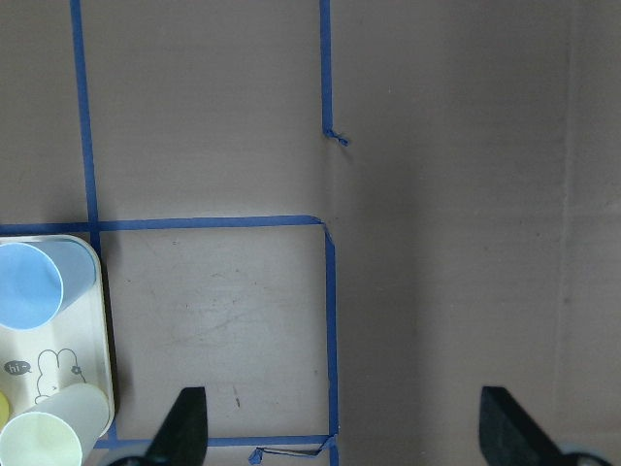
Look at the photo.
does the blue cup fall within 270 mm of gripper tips Nope
